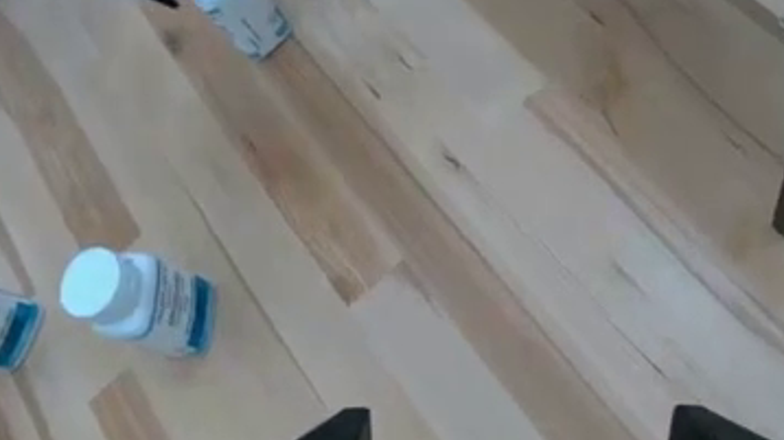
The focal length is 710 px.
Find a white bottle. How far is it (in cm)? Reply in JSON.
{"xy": [145, 303], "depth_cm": 38.7}
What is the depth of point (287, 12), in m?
0.49
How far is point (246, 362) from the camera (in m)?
0.43
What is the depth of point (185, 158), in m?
0.49
